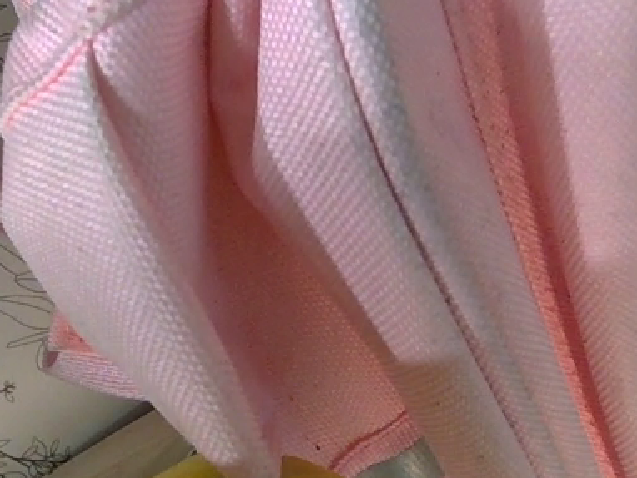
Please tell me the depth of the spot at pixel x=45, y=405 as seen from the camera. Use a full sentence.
Along the camera's viewing axis, the spot at pixel x=45, y=405 is 159 millimetres out.
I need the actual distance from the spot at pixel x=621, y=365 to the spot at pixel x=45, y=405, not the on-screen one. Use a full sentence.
The spot at pixel x=621, y=365 and the spot at pixel x=45, y=405 are 130 millimetres apart.
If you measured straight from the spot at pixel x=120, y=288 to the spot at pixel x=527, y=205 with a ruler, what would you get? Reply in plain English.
Straight-line distance, the spot at pixel x=120, y=288 to the spot at pixel x=527, y=205: 59 millimetres.
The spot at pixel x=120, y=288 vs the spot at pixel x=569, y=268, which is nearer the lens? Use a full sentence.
Measured from the camera, the closer of the spot at pixel x=120, y=288 and the spot at pixel x=569, y=268 is the spot at pixel x=120, y=288.
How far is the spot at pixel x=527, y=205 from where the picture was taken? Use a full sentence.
The spot at pixel x=527, y=205 lies at roughly 98 millimetres from the camera.
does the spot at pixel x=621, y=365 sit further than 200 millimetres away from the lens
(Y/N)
N
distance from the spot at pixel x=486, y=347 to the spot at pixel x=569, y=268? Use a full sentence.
As the crow flies, the spot at pixel x=486, y=347 to the spot at pixel x=569, y=268 is 24 millimetres.
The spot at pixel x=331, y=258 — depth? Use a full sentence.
Seen from the camera, the spot at pixel x=331, y=258 lies at a depth of 80 millimetres.
